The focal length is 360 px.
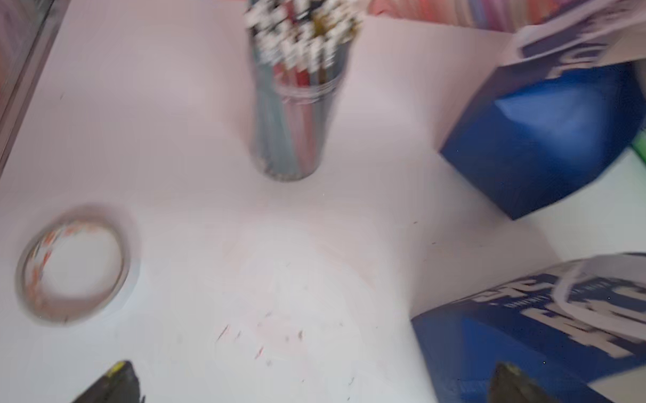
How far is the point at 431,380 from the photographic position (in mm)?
343

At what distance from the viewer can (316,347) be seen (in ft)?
1.111

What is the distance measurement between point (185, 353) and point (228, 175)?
167 millimetres

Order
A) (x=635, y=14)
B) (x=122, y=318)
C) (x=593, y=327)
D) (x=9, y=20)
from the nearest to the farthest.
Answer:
(x=593, y=327)
(x=635, y=14)
(x=122, y=318)
(x=9, y=20)

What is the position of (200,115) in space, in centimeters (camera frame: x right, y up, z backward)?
(-14.2, 9.4, -40.5)

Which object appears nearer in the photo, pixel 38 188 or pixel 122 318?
pixel 122 318

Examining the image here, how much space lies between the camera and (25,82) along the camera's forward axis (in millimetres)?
407

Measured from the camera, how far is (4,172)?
13.60 inches

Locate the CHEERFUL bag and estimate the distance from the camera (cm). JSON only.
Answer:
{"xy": [571, 343], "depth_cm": 20.4}

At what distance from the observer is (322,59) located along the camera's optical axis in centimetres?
23.4

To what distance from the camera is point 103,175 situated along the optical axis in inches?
14.23

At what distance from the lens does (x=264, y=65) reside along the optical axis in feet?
0.813

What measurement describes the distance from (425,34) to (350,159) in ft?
0.782

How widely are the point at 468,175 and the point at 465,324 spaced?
0.198 metres

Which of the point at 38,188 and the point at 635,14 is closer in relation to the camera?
the point at 635,14

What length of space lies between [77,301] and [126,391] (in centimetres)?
27.8

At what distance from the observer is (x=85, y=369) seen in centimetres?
30.1

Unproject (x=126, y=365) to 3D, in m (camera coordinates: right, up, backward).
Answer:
(-0.051, -0.039, -0.093)
